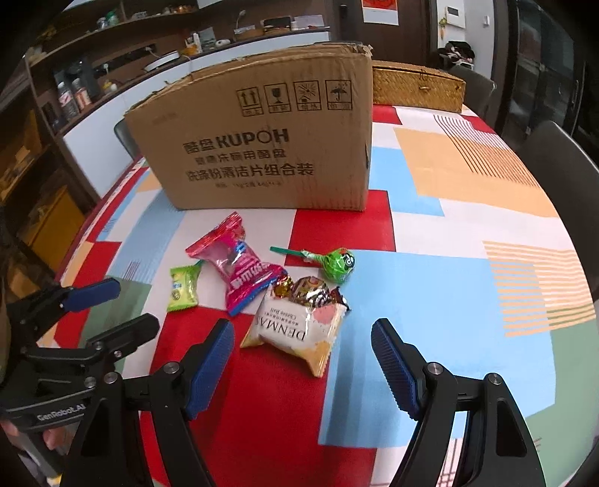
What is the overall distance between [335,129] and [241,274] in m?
0.128

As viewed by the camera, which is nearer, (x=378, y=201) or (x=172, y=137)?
(x=172, y=137)

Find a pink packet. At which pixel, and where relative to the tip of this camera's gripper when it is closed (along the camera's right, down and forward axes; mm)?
[235, 262], offset (-53, -33, 43)

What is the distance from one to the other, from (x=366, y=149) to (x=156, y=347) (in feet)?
0.787

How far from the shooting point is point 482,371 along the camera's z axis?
11.8 cm

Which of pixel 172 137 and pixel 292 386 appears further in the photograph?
pixel 172 137

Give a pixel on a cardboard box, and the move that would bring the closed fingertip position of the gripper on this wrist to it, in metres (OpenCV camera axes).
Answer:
(258, 142), offset (-0.036, -0.129, 0.037)

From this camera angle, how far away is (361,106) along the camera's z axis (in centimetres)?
12.7

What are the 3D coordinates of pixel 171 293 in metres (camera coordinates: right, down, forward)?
(-0.126, 0.034, 0.194)

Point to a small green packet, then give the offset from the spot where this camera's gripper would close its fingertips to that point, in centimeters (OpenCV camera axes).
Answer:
[184,288], offset (-10.4, -1.0, 5.1)

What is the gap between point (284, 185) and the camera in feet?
0.671

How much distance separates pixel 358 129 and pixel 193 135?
0.137m

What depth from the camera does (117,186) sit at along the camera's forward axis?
36.5 cm

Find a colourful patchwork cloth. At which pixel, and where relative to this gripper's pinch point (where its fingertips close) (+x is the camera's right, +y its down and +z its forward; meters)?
(467, 270), offset (0.145, -0.026, 0.038)

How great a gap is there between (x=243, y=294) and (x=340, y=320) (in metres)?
0.076

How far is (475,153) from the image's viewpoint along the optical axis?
0.269m

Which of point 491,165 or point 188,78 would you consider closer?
point 188,78

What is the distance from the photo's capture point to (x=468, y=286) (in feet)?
0.521

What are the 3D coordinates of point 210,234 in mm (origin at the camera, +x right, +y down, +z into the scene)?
(-77, -19, 180)

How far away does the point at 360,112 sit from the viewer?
131mm

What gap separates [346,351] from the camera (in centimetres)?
14.8

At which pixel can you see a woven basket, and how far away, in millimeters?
(419, 87), 352 millimeters
